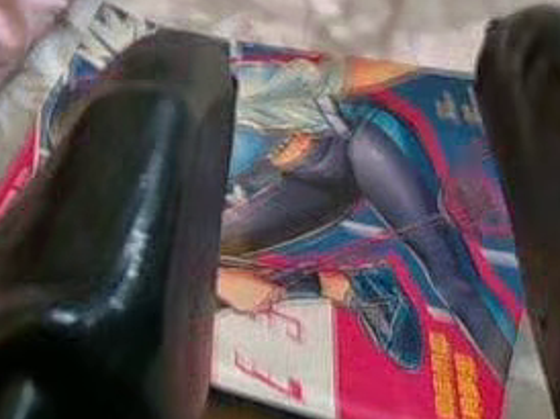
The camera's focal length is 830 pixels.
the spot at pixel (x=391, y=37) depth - 33 cm
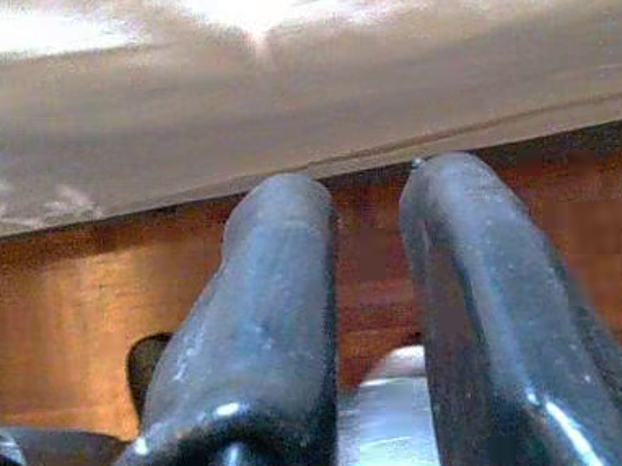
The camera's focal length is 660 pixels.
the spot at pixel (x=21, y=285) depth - 77 cm
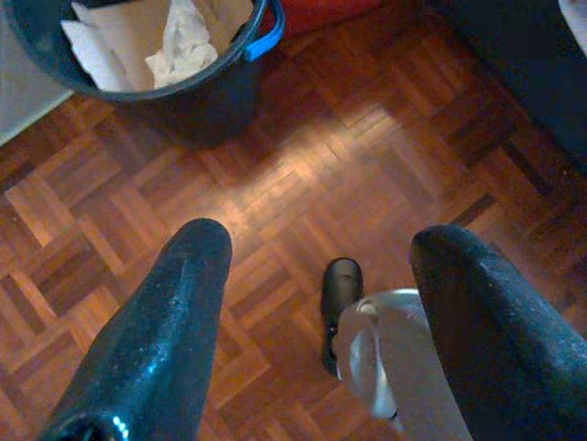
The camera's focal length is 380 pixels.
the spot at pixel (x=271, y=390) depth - 62 cm
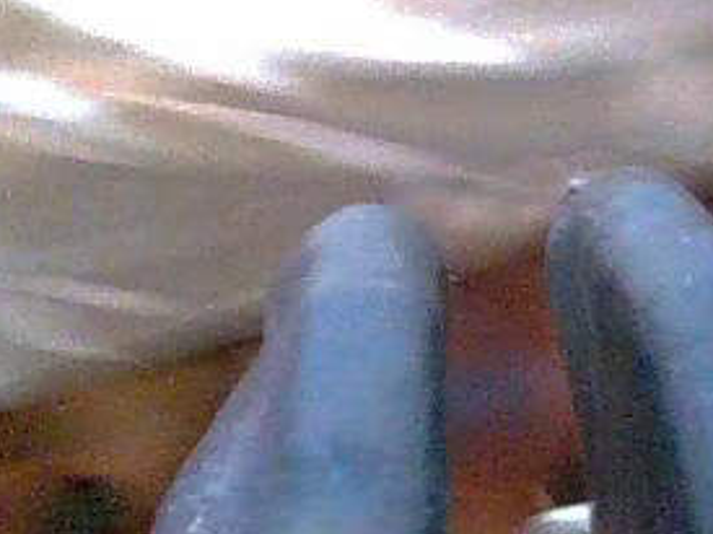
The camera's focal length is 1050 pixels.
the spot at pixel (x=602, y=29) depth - 32 cm
